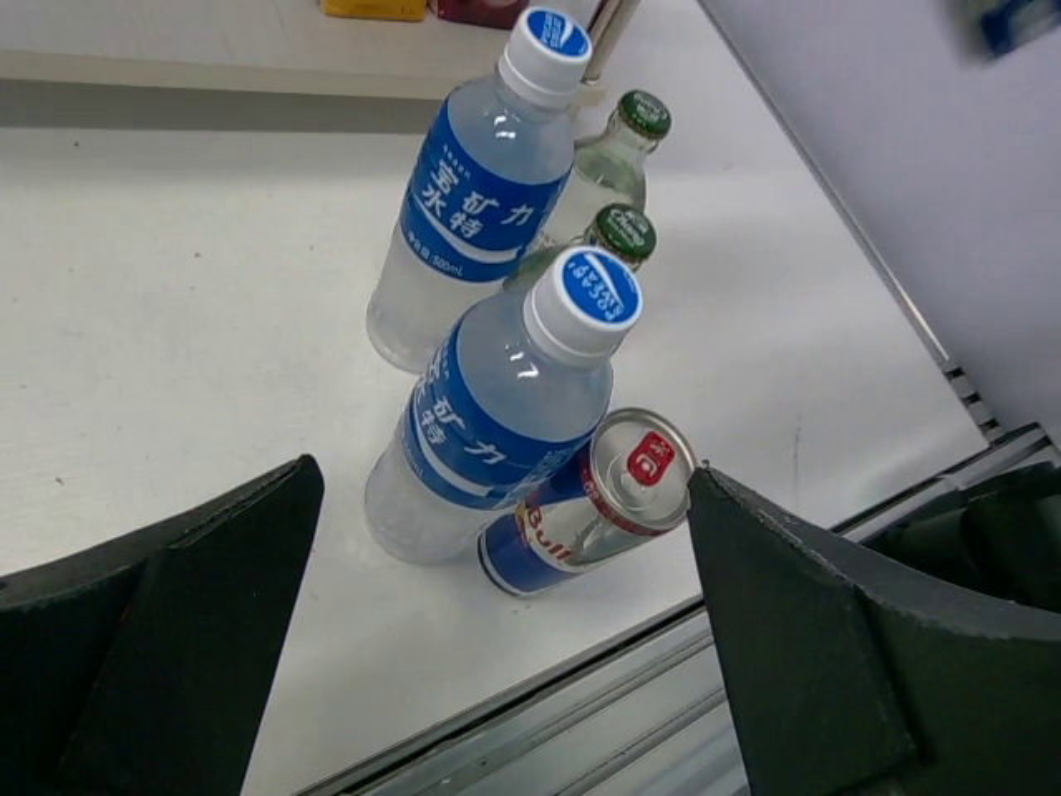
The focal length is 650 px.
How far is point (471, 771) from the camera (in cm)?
30.2
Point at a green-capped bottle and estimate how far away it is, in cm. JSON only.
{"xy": [620, 228], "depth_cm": 26.1}
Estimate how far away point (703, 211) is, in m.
0.572
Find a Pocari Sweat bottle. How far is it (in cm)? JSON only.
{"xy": [491, 166], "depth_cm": 25.7}
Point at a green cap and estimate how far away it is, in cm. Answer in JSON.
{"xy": [642, 108], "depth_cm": 30.3}
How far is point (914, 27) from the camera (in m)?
0.642
